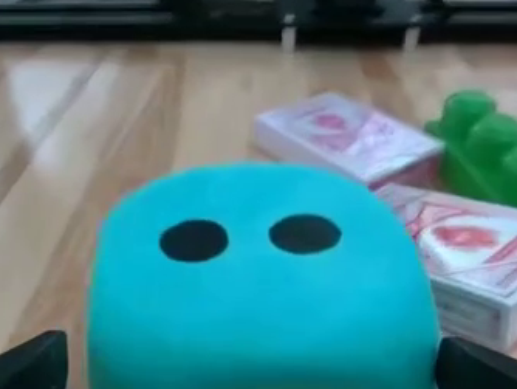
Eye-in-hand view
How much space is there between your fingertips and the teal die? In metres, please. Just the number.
0.008

